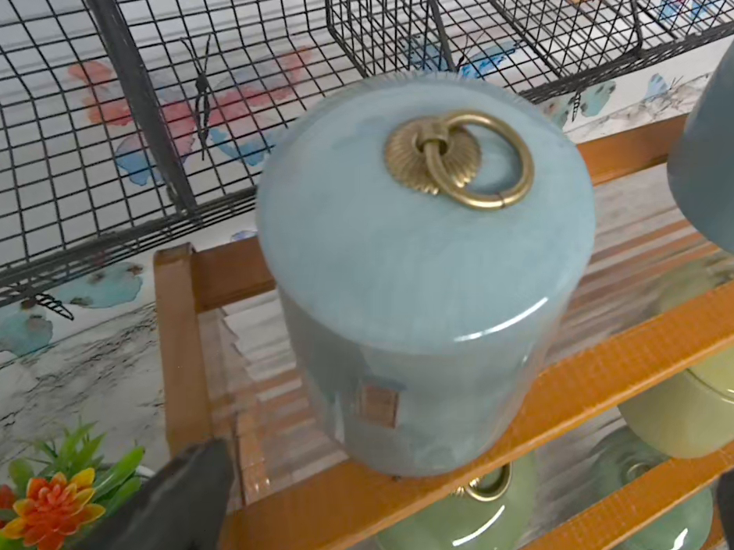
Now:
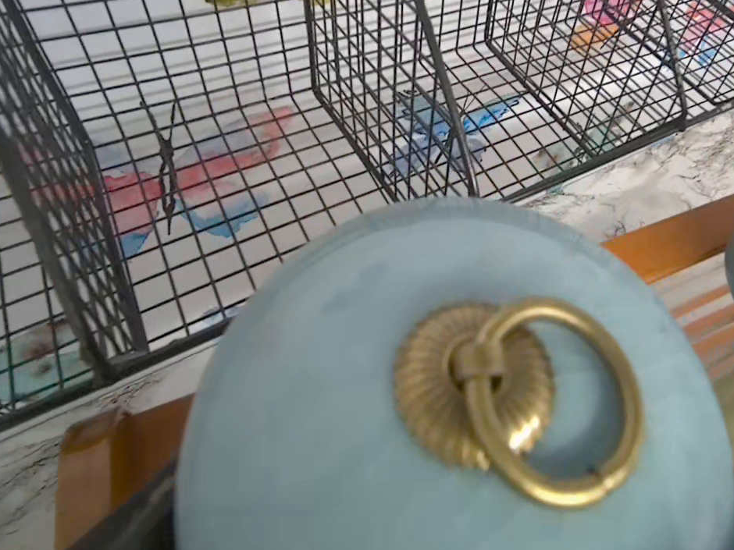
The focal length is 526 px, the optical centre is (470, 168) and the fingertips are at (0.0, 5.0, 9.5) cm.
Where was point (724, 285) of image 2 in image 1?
[669, 192]
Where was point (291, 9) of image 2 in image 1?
out of view
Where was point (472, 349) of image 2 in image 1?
[427, 126]
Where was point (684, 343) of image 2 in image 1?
[574, 152]
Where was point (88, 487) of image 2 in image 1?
[175, 288]
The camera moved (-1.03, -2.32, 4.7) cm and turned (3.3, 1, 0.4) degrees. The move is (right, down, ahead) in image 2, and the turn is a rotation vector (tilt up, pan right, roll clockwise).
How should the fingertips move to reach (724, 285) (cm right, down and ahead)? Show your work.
Match in image 1: (669, 192)
Lens distortion: small
Without the rotation = (669, 192) rotated by (-3.3, -1, -0.4) degrees = (660, 221)
Shift in x = 660 - 724 = -64 px
Pixels from centre = 660 - 470 = 190 px
Depth = (focal length × move right - pixels from centre × move ahead) / shift = (526 × (-1.03) - 190 × 4.7) / (-64) = (-541.78 - 893) / (-64) = -1434.78 / (-64) = 22.4 cm
Right of the camera ≈ 10.8 cm
Down from the camera ≈ 4.7 cm
Offset = (right, down, depth) - fingertips = (10.8, 4.7, 22.4) - (0.0, 5.0, 9.5) = (10.8, -0.3, 12.9) cm
Is that point where the fingertips would close? no
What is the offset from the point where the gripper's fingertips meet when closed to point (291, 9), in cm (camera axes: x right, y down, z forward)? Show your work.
Match in image 1: out of view, so can't triangulate
Depth by eye ≈ 29.2 cm
Right of the camera ≈ -10.0 cm
Down from the camera ≈ -8.3 cm
Offset = (right, down, depth) - fingertips = (-10.0, -8.3, 29.2) - (0.0, 5.0, 9.5) = (-10.0, -13.3, 19.7) cm
Is that point where the fingertips would close? no
